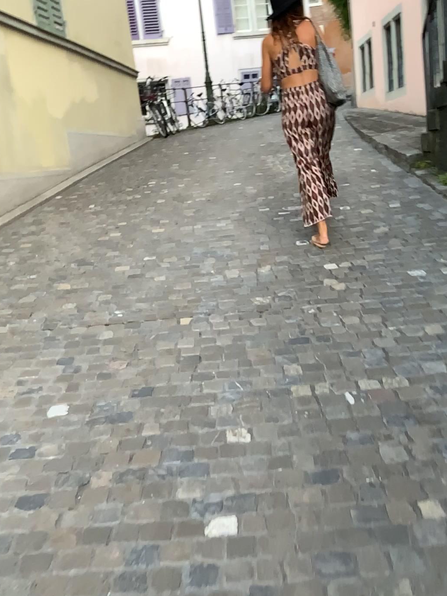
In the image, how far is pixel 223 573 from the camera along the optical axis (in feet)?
6.03

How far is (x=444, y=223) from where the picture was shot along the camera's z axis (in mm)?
4943

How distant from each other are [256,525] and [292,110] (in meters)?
3.27

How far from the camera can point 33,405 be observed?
284 centimetres

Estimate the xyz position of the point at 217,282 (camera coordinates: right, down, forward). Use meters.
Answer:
(-0.04, -0.09, 4.17)

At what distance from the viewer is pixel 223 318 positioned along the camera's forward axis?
11.8ft

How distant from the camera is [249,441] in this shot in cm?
247

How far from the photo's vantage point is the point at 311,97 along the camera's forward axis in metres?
4.61

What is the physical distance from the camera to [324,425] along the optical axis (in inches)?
99.2

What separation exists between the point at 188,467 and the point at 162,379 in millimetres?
701

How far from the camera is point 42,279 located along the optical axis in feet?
15.0

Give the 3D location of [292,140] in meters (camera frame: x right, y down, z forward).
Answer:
(0.46, -1.06, 4.69)

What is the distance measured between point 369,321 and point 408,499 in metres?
1.40

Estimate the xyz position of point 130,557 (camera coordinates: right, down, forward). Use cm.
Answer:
(-26, 73, 192)

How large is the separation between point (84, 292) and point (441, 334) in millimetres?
2131

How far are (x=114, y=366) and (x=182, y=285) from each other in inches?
44.4

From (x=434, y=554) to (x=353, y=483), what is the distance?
15.0 inches

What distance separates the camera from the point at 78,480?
2.31 meters
